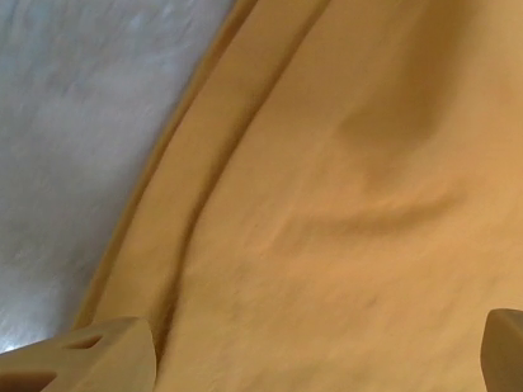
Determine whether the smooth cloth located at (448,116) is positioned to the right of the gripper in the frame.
Yes.
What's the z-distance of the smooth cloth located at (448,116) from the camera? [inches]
5.9
